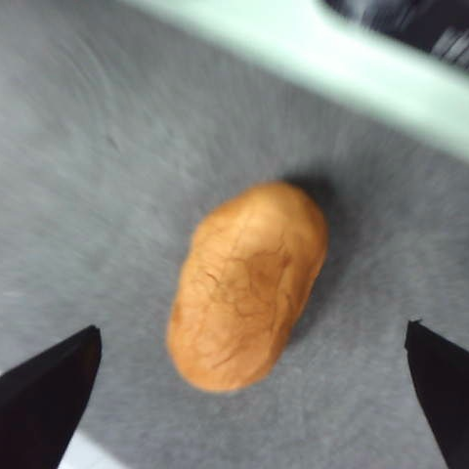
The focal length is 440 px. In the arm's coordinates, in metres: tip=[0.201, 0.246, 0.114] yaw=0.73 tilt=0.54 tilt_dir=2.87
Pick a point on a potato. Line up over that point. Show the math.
Potato: at (252, 264)
Where the gripper would land: (288, 321)
Offset right in the picture ≈ -0.014 m
Offset up in the picture ≈ 0.020 m
Picture right, in the arm's axes = (cos(yaw), sin(yaw)) = (cos(0.73), sin(0.73)) = (0.745, 0.667)
Picture up, in the arm's axes = (-sin(yaw), cos(yaw)) = (-0.667, 0.745)
Move = offset right × picture right + offset up × picture up = -0.014 × (0.745, 0.667) + 0.020 × (-0.667, 0.745) = (-0.024, 0.006) m
New position = tip + move = (0.201, 0.246) + (-0.024, 0.006) = (0.177, 0.252) m
Length of the move = √((-0.024)² + 0.006²) = 0.025 m
Already lined up (within 0.02 m)? 0.025 ≥ 0.02, so no
